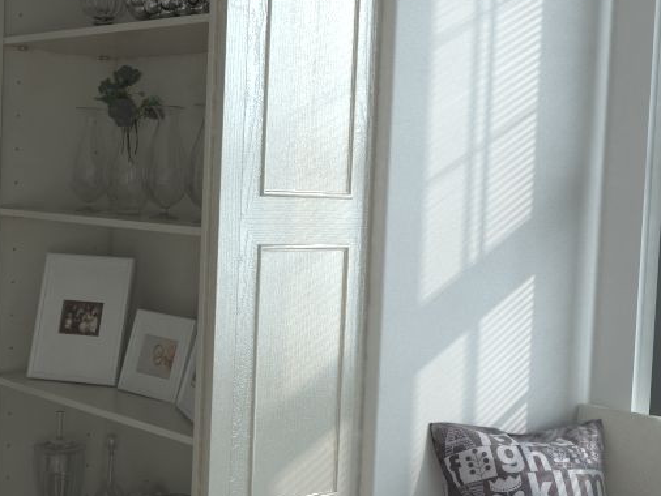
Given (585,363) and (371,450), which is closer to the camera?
(371,450)

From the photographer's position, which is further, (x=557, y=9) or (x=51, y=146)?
(x=51, y=146)

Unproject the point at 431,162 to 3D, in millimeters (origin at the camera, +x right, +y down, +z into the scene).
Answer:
(213, -180, 2441)

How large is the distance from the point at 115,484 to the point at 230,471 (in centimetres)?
80

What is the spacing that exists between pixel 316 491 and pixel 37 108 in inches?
47.8

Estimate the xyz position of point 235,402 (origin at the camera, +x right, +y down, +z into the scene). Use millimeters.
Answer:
(-176, 289, 2160)

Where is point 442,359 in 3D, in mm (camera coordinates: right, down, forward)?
(242, 242, 2510)

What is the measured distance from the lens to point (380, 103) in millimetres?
2359

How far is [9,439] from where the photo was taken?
9.45 feet

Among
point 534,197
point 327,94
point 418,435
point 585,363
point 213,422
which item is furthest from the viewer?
point 585,363

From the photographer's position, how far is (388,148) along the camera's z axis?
2.35 meters

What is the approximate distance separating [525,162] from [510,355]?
0.45 m

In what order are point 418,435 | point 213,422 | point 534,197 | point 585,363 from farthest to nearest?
point 585,363, point 534,197, point 418,435, point 213,422

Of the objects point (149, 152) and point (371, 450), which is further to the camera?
point (149, 152)

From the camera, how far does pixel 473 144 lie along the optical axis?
8.31 feet

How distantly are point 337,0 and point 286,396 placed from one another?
0.78 meters

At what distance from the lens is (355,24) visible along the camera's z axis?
2.31m

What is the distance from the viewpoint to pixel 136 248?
116 inches

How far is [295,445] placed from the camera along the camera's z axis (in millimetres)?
2278

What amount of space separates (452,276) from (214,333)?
0.63 metres

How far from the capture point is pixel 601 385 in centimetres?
292

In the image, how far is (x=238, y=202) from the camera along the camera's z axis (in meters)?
2.13

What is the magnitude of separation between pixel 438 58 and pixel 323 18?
0.31 m
